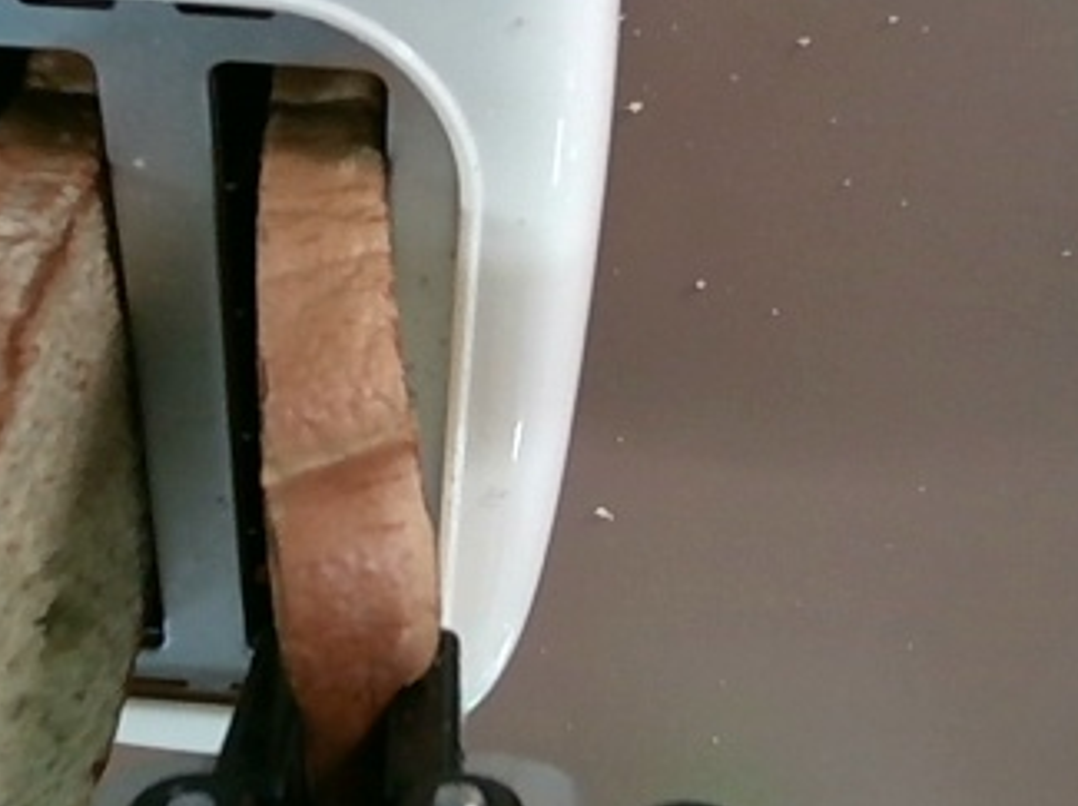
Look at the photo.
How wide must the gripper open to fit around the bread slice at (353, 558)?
1.7 centimetres or so.

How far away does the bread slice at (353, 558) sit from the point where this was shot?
Its depth is about 13.9 centimetres.

